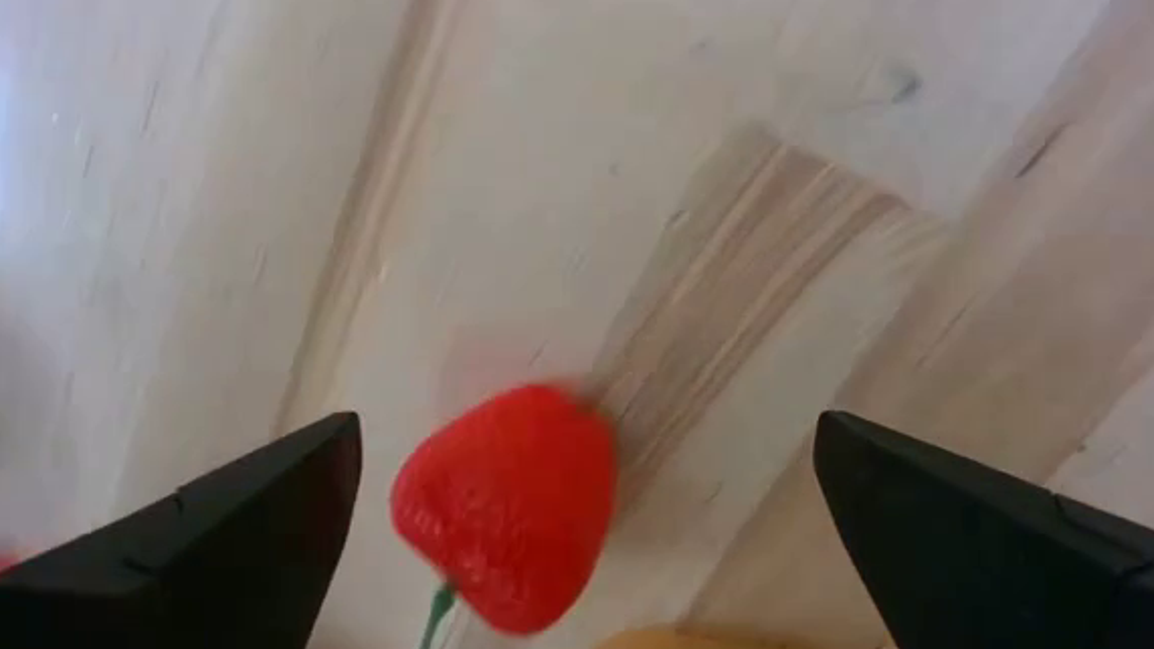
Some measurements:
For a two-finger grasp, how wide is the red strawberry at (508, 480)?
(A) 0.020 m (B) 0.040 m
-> B
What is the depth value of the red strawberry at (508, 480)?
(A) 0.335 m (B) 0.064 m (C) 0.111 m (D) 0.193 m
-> C
